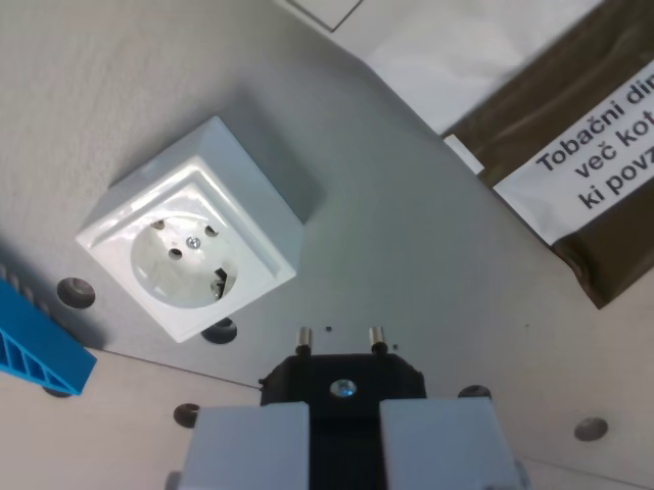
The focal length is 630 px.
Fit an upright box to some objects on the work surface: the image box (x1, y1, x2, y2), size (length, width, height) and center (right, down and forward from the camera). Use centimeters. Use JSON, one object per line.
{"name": "white power socket", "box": [77, 117, 302, 342], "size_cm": [6.1, 5.9, 5.1], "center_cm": [-5.2, -0.8, 25.6]}

